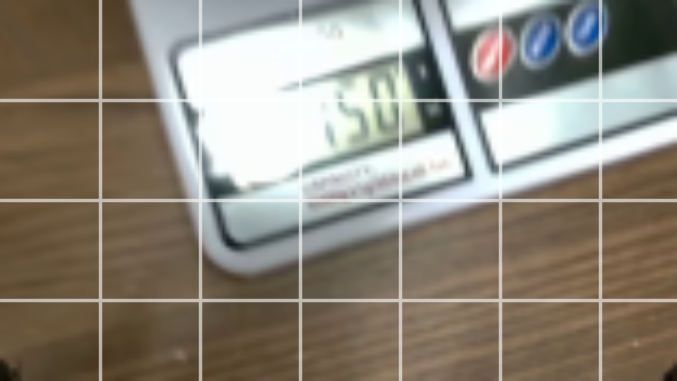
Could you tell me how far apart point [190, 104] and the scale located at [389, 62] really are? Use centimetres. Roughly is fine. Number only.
5
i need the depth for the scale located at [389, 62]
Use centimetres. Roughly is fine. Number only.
18
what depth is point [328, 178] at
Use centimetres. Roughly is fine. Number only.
18
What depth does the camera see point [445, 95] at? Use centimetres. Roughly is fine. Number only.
18
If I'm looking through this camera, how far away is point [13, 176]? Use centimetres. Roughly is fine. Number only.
19
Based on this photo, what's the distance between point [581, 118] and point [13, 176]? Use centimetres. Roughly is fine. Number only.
16
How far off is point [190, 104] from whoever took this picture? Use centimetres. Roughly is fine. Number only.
17
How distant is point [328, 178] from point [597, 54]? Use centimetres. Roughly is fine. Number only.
8
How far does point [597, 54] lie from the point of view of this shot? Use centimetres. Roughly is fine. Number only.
18
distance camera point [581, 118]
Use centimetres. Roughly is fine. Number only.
18
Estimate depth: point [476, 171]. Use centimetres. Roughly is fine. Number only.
18
